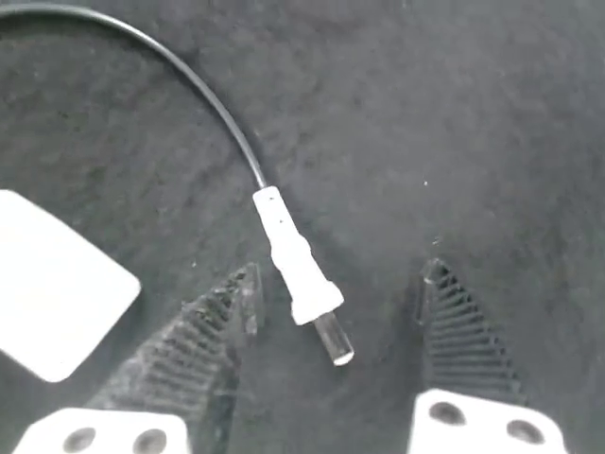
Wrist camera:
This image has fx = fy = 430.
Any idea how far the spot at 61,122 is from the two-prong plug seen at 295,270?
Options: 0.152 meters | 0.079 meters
0.079 meters
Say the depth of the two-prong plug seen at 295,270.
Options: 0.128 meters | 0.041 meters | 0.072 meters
0.128 meters
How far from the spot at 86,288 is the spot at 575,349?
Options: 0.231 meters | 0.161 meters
0.161 meters
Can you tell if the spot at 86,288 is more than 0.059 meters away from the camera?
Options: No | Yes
Yes
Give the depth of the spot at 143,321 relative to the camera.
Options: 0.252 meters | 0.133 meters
0.133 meters
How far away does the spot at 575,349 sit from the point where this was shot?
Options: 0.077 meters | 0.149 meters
0.149 meters
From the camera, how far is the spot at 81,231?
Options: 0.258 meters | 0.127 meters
0.127 meters
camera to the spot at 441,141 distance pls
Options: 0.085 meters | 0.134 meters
0.134 meters
